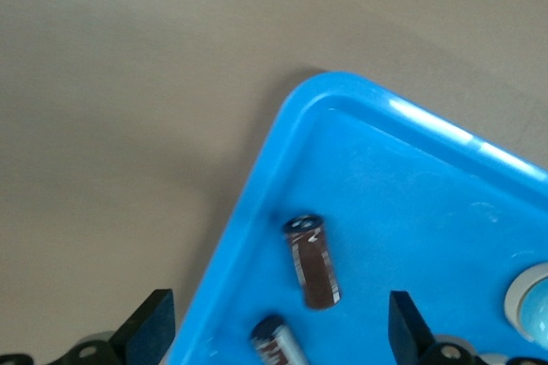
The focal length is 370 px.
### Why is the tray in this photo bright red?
The tray isn't red; it is bright blue.

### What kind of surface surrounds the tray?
The tray sits on a plain, smooth beige-grey surface.

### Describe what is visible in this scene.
A blue tray with a rounded corner and raised rim rests on a plain beige-grey surface. Two small dark cylinders with pale markings lie in it, and a round light-blue object with a whitish rim is partly visible at the right edge. The black fingers of a gripper reach in from the bottom of the view.

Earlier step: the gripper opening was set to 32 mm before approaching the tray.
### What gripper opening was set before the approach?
The gripper opening was set to 32 mm.

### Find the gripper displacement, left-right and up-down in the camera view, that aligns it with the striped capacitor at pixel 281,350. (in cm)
0.7 cm left; 7.4 cm down.

